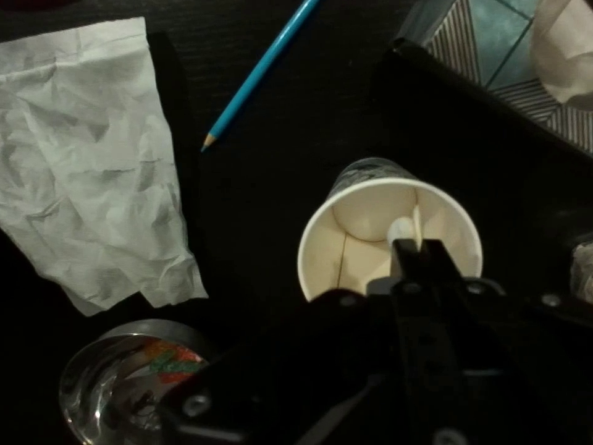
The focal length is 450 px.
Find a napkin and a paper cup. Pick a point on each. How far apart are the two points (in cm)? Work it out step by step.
Napkin: at (54, 133), depth ≈ 29.8 cm
Paper cup: at (342, 245), depth ≈ 30.2 cm
Offset in the image plane ≈ 20.3 cm
Depth offset = 30.2 - 29.8 = 0.4 cm
Distance = √(offset in the image plane² + depth offset²) = √(20.3² + 0.4²) = 20.3 cm
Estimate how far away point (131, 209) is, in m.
0.307
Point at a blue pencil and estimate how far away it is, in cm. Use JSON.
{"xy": [298, 19], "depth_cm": 28.0}
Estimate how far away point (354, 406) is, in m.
0.089
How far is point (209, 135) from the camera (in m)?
0.303
